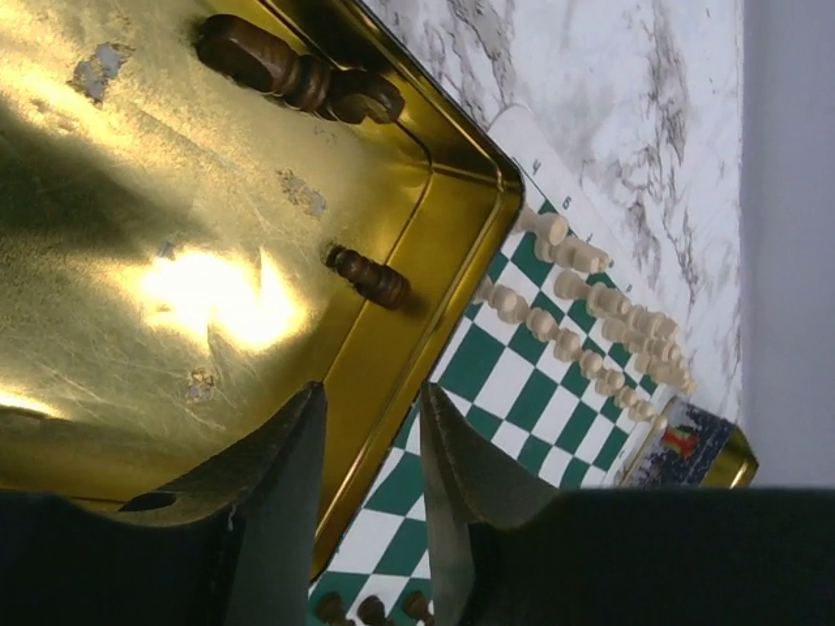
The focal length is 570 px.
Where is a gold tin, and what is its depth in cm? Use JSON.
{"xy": [94, 300], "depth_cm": 17.0}
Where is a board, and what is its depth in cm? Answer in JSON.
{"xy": [532, 404], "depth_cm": 35.5}
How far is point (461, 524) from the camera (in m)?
0.058
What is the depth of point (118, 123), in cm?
15.8
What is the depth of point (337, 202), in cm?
21.2
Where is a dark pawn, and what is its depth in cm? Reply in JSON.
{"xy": [375, 279], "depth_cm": 21.9}
